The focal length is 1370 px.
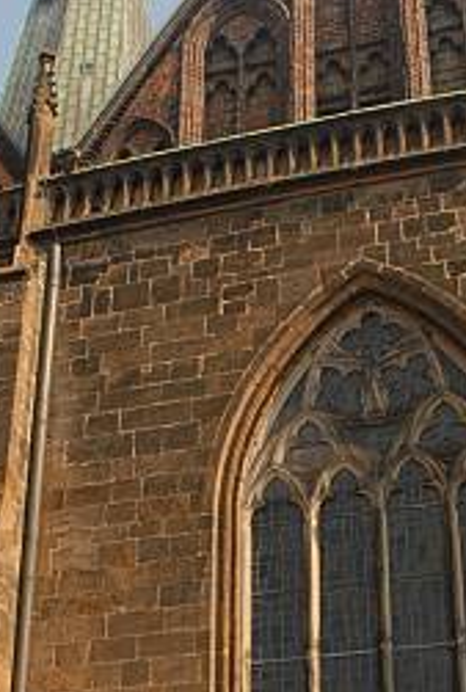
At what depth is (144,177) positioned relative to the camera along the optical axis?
53.4 feet

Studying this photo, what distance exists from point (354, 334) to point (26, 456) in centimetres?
369

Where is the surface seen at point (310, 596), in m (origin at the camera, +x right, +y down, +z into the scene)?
(0.75, 2.42, 13.11)

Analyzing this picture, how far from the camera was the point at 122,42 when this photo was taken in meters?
26.8

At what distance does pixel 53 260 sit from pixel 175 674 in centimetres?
546

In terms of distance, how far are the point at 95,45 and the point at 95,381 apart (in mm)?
12684

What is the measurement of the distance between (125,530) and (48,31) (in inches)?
628

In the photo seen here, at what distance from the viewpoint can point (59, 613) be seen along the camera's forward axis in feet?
44.3

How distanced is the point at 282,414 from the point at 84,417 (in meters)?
2.16

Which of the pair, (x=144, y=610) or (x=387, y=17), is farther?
(x=387, y=17)

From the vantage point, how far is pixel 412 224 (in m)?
14.8

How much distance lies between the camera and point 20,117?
24.9 metres

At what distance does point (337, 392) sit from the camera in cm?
1434

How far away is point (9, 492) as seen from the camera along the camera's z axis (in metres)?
14.0

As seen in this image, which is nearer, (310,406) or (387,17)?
(310,406)

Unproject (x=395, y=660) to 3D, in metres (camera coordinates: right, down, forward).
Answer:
(1.51, 2.90, 12.51)

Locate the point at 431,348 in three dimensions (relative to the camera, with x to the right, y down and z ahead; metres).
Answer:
(2.03, 0.04, 14.23)

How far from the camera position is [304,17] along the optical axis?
17.4 m

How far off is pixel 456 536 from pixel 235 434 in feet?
8.36

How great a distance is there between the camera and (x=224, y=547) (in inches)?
531

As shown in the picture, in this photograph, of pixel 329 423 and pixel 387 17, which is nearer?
pixel 329 423
